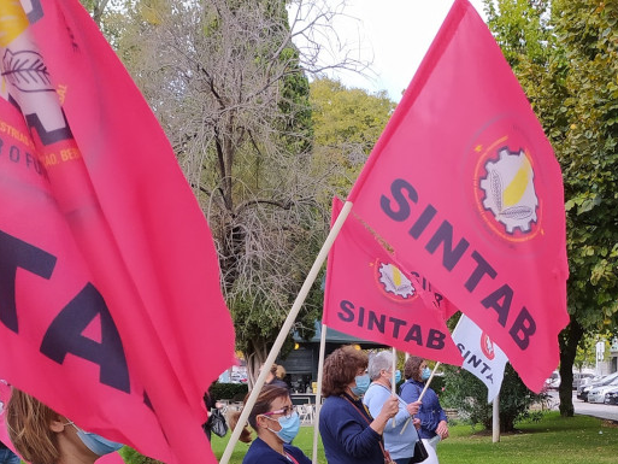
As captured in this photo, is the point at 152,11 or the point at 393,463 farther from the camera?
the point at 152,11

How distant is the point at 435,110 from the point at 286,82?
16.6 m

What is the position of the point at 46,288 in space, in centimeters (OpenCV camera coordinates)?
(-69, 15, 277)

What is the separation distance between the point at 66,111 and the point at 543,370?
9.62 feet

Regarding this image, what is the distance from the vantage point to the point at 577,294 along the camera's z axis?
19577mm

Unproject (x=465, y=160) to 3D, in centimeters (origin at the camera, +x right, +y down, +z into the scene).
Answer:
(77, -35, 519)

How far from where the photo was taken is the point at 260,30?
17.9 meters

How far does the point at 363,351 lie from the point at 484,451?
16478 mm

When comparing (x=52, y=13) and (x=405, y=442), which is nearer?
(x=52, y=13)

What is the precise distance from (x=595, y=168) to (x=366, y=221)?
44.0 ft

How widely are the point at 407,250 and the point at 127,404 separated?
2.48m

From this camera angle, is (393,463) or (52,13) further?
(393,463)

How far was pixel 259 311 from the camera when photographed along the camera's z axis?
854 inches

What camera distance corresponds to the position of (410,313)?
7940 millimetres

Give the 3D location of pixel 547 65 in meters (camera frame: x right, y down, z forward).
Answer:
(5.64, -3.93, 25.08)

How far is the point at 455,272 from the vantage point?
501cm

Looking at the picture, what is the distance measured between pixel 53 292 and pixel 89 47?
707 mm

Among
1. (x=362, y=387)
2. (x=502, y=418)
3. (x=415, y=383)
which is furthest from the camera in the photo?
(x=502, y=418)

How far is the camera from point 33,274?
9.00 ft

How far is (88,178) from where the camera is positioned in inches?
114

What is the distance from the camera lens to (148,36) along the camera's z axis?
58.6 feet

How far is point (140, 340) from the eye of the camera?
2.89 metres

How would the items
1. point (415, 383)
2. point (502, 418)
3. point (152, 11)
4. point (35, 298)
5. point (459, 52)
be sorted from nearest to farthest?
point (35, 298), point (459, 52), point (415, 383), point (152, 11), point (502, 418)
